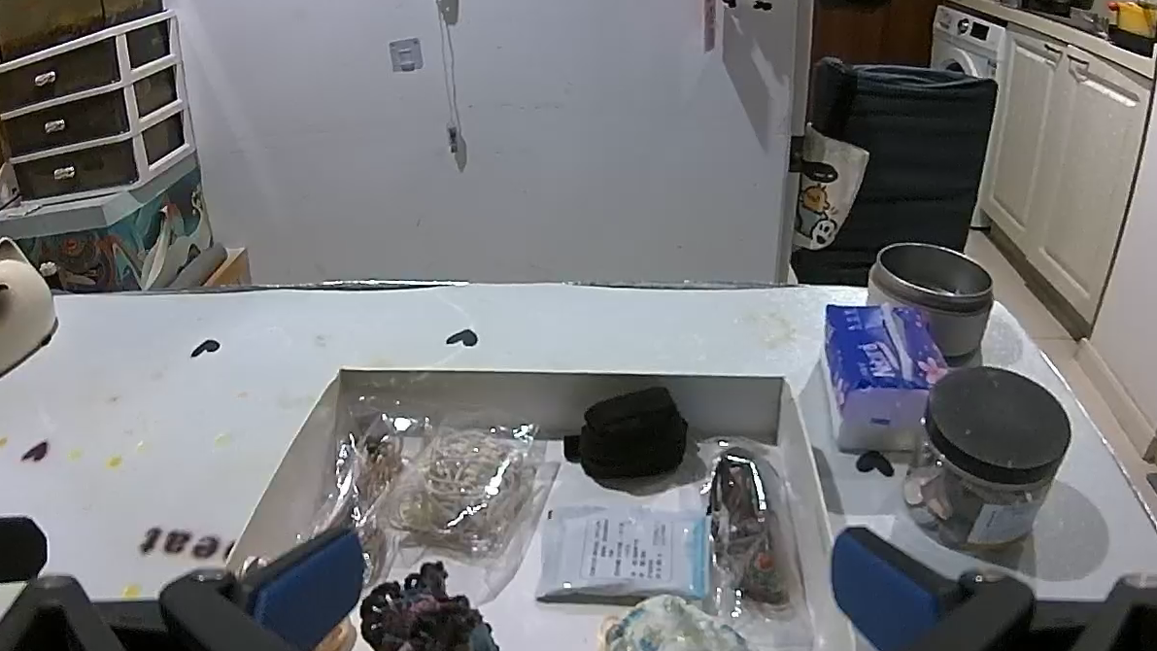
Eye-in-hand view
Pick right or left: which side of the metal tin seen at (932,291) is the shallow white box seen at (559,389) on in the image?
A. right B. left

B

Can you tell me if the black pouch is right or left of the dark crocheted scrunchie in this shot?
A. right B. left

A

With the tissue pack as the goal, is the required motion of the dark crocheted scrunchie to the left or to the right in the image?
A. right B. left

A

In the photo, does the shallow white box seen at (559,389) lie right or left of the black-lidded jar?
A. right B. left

B

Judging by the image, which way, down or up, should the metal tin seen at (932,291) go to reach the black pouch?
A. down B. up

A

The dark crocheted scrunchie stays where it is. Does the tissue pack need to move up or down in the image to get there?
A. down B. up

A

